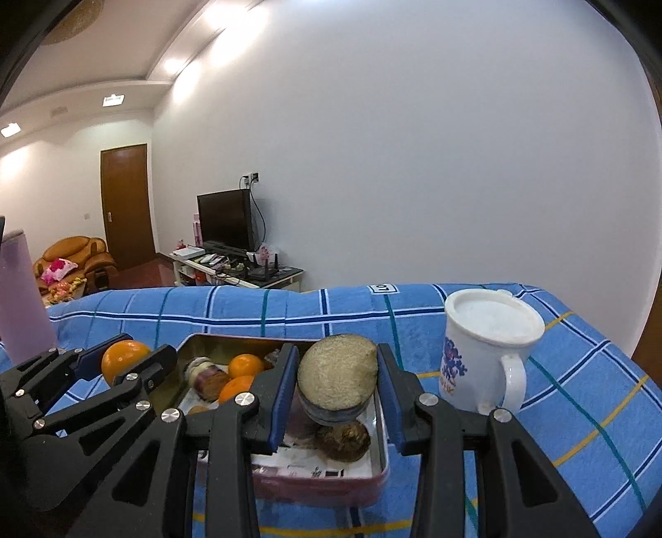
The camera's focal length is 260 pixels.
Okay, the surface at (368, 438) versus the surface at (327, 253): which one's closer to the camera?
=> surface at (368, 438)
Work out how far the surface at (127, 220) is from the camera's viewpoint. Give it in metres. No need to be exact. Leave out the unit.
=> 3.1
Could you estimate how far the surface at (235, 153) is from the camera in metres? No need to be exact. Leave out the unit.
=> 1.7
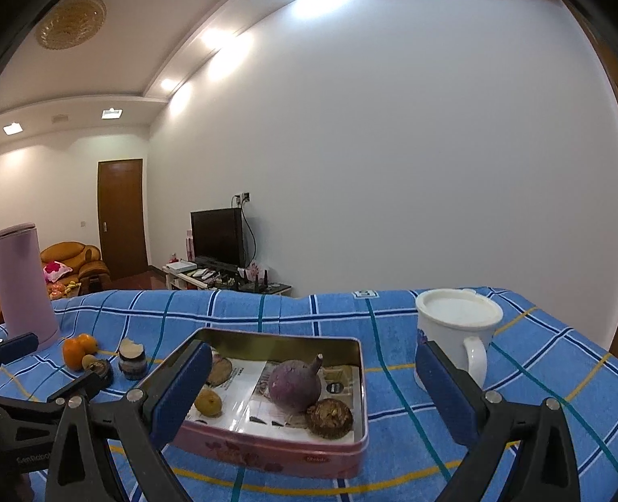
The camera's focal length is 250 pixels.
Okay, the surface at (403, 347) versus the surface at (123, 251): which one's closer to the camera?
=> surface at (403, 347)
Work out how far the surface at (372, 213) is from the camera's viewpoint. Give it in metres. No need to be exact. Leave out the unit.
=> 1.2
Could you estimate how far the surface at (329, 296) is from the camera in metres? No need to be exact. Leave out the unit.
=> 0.4
